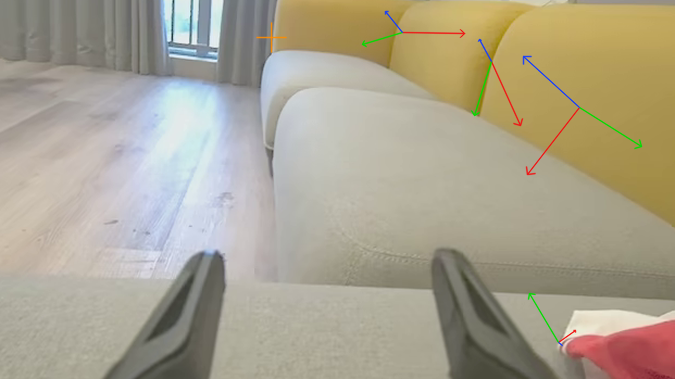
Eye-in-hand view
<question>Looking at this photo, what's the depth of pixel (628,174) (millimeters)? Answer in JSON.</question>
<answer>{"result_mm": 970}</answer>
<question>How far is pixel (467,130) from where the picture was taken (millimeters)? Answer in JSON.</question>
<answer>{"result_mm": 1163}</answer>
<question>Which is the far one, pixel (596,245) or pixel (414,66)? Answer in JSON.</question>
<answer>{"result": "pixel (414,66)"}</answer>
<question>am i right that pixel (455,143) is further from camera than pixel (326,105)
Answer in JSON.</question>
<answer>{"result": false}</answer>
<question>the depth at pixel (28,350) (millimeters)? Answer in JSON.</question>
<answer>{"result_mm": 285}</answer>
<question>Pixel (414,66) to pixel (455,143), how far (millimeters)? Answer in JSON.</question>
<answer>{"result_mm": 1396}</answer>
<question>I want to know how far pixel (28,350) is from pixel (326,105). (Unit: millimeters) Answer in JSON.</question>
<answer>{"result_mm": 1013}</answer>
